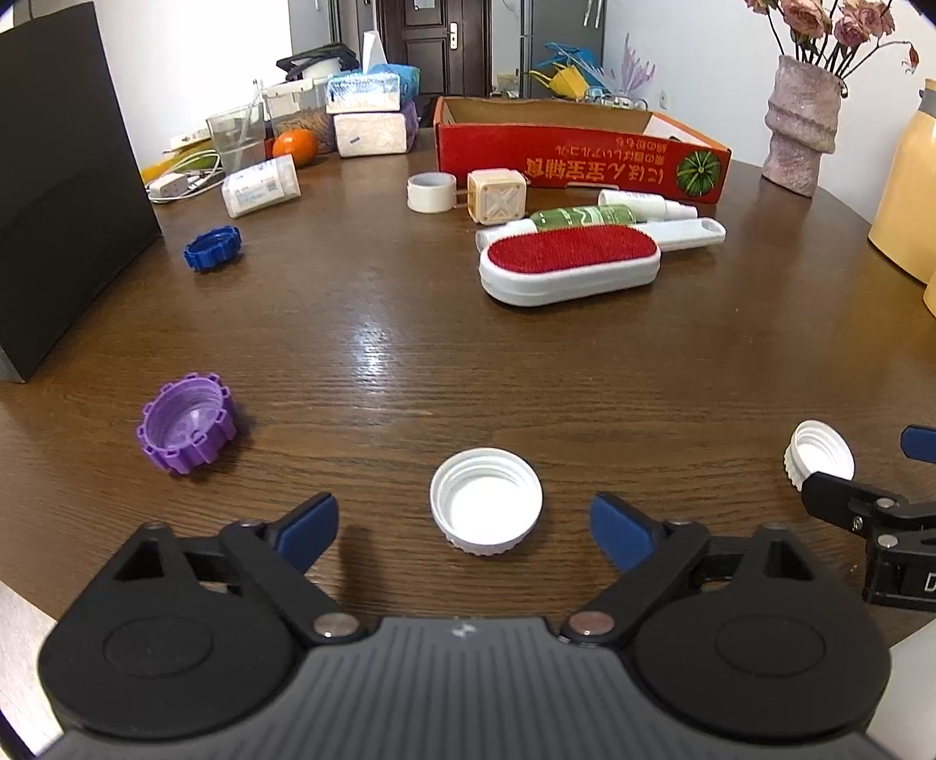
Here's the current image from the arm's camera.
<question>Someone faces the lens and wants the white cap at (485, 494). Starting from the blue cap at (216, 247), which way should they reach, their left or right?
1: left
2: right</question>
<answer>1</answer>
<question>Which of the blue cap at (216, 247) or the white cap at (485, 494) could a straight wire from the camera reach only using the longer length?
1: the white cap
2: the blue cap</question>
<answer>2</answer>
<question>In a depth visualization where nearer surfaces are drawn brighter, which would appear brighter, the blue cap at (216, 247) or the white cap at (485, 494)?
1: the blue cap
2: the white cap</question>
<answer>2</answer>
<question>If the photo is cropped starting at the upper edge, would the white cap at (485, 494) be removed before the blue cap at (216, 247)?
1: no
2: yes</question>
<answer>1</answer>
<question>If the image is turned a quarter turn counterclockwise, does the blue cap at (216, 247) end up higher or lower than the white cap at (485, 494)?
1: higher
2: lower</question>
<answer>2</answer>
